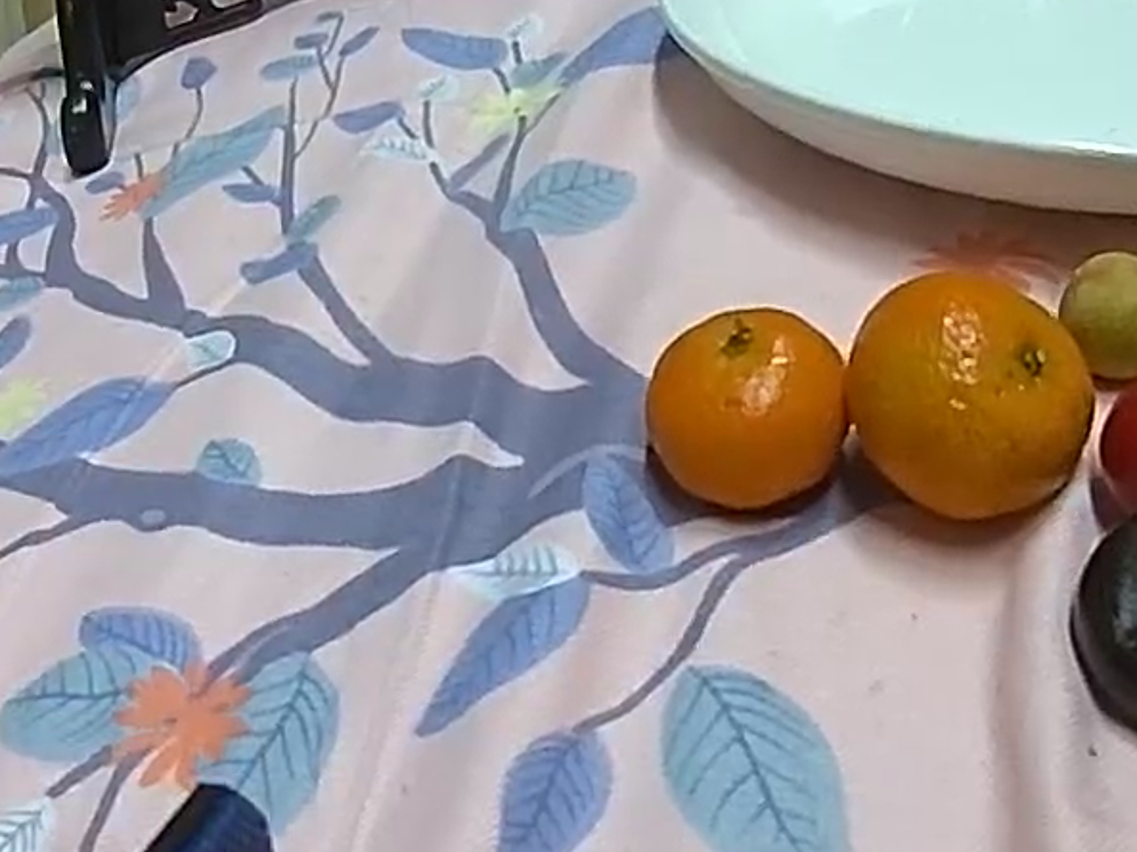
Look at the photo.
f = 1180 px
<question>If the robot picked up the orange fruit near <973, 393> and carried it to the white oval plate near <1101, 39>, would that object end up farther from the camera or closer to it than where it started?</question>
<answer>Farther.</answer>
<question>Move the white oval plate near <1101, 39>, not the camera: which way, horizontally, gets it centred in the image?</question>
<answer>Left.</answer>
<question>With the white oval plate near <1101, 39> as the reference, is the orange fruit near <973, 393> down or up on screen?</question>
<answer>Down.</answer>
